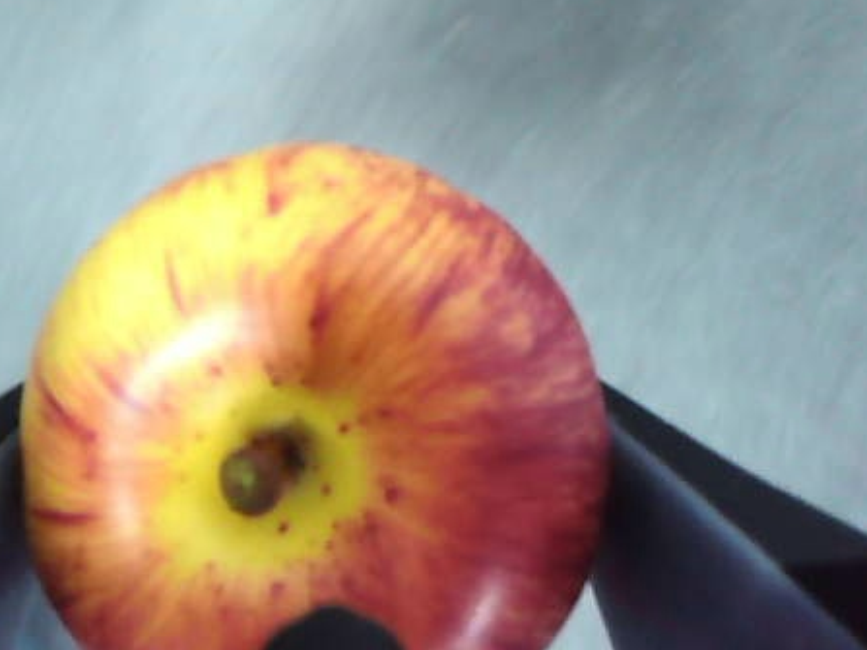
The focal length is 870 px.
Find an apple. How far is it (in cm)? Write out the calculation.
Location: (311, 390)
Edges: (22, 413), (604, 413)
Size in pixels = 604 - 22 = 582 px
Actual size ~ 6.2 cm
Distance = focal length * actual size / size in pixels = 870 * 6.2 / 582 = 9.3 cm
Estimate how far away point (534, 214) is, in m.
0.264
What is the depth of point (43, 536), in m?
0.091
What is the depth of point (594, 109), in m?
0.263
